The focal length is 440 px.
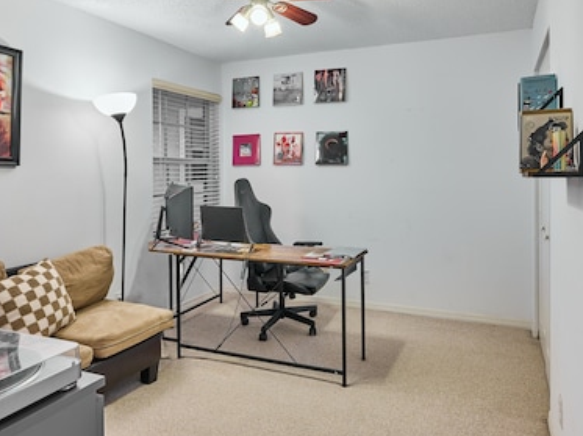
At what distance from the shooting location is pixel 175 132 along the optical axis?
445cm

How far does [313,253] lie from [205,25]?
207 centimetres

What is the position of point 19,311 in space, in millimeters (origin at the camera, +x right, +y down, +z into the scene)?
(-1501, 500, 2634)

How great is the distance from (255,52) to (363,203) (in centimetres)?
190

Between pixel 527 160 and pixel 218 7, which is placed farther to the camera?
pixel 218 7

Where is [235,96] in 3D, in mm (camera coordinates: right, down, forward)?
(-617, -1386, 4827)

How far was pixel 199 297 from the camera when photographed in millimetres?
4734

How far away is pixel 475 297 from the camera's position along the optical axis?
3.93 metres

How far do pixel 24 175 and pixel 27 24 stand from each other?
3.33 feet

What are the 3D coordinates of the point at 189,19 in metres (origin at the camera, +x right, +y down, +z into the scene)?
(-0.80, -1.59, 3.37)

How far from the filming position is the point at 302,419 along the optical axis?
101 inches

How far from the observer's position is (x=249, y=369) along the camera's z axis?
3.20m

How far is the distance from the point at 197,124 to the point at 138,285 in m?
1.78

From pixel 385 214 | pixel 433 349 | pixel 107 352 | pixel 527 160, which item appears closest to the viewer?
pixel 527 160

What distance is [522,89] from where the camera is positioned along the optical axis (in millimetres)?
2013

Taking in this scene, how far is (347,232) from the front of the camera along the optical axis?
4443 mm

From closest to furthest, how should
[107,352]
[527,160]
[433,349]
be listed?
[527,160]
[107,352]
[433,349]

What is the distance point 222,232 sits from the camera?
339cm

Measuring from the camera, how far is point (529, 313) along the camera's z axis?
373cm

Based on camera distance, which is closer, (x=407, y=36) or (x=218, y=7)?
(x=218, y=7)

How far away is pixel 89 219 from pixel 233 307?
1.71 meters

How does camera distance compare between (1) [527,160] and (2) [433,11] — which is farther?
(2) [433,11]

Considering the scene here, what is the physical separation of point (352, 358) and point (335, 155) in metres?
1.99
